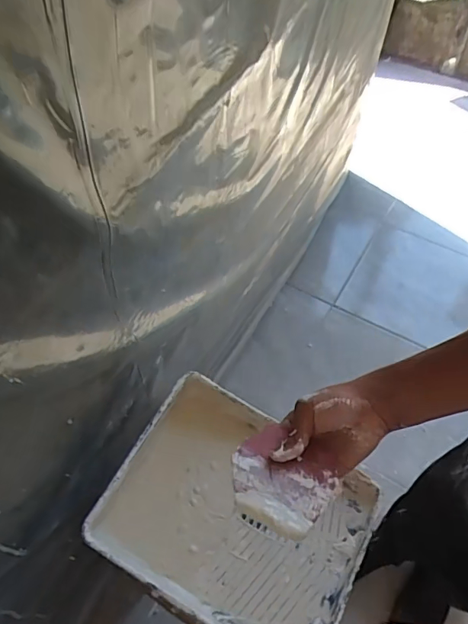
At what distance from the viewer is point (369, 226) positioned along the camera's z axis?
59.19 inches

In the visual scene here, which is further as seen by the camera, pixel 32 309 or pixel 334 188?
pixel 334 188

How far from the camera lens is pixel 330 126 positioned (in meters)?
1.16

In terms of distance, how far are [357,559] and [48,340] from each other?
514 mm

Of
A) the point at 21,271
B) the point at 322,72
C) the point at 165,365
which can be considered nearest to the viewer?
the point at 21,271

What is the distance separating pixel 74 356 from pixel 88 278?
0.292ft

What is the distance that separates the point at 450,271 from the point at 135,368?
113.1cm

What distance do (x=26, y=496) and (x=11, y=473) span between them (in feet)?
0.19

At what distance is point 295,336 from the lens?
1344 millimetres

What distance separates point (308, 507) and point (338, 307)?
103.9cm

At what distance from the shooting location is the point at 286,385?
1263 millimetres

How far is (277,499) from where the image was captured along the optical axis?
420mm

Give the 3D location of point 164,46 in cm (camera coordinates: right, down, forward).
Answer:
(-6.9, -26.4, 46.1)

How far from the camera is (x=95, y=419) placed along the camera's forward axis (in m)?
0.65

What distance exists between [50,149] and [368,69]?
1.11 meters

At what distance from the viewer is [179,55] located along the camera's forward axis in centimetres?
48.7

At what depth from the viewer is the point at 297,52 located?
0.90 meters

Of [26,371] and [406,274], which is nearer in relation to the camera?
[26,371]

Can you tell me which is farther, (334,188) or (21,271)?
(334,188)

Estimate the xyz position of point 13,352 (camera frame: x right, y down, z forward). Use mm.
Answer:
(-203, 38, 426)

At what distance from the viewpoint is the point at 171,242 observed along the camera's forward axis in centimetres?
62.3

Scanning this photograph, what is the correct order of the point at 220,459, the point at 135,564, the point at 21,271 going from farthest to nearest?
the point at 220,459
the point at 135,564
the point at 21,271

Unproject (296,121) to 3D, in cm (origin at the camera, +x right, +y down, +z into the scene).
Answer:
(12.3, -37.5, 91.3)
